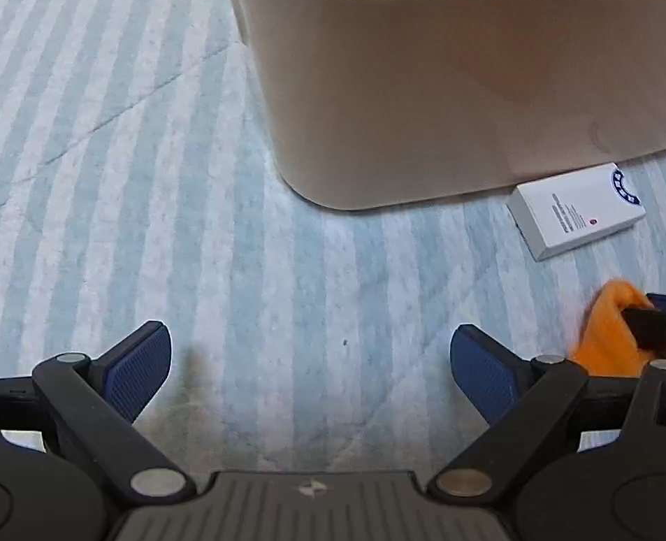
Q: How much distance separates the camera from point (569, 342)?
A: 196 mm
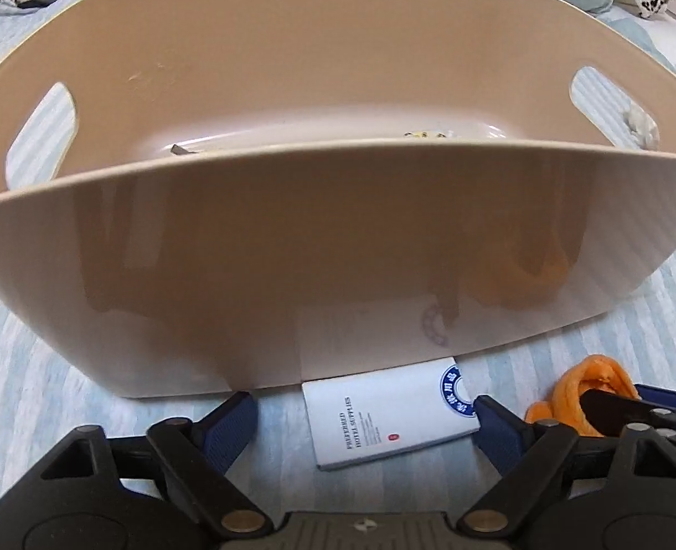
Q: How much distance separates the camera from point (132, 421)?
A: 140 mm
